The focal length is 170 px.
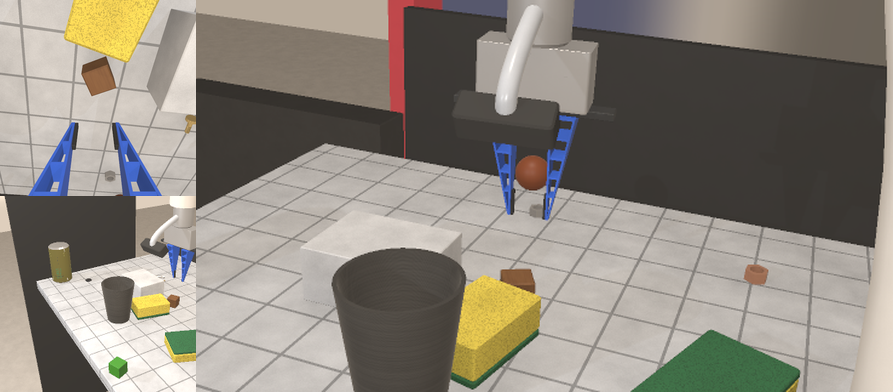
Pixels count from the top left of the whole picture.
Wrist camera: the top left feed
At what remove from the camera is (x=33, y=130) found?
23.0 cm

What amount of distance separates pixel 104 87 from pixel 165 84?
0.182 feet

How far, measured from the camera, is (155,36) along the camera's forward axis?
0.557ft

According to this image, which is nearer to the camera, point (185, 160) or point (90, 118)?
point (90, 118)

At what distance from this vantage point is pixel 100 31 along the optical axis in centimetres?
13.2

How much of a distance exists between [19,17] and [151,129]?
199 millimetres

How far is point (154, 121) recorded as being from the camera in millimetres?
226

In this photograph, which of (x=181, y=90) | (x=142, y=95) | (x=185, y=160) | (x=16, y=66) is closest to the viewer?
(x=181, y=90)

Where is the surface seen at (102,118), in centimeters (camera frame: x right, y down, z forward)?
(0.6, 2.7, 22.2)

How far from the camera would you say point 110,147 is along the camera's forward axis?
25.0cm

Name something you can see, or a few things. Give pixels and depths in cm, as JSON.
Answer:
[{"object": "bolt", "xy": [190, 121], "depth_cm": 21.1}, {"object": "block", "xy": [98, 76], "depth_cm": 16.2}, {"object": "nut", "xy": [110, 176], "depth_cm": 27.1}, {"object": "box", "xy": [191, 65], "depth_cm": 13.4}]

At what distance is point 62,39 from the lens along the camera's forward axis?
16.9 cm

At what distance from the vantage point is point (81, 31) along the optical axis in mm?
132

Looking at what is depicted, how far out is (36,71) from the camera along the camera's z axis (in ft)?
0.61

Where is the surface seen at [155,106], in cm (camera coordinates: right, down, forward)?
(7.0, 1.1, 21.4)

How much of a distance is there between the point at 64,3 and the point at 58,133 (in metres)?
0.16

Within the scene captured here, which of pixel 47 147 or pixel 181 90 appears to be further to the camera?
pixel 47 147

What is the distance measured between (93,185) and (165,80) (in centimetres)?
23.2
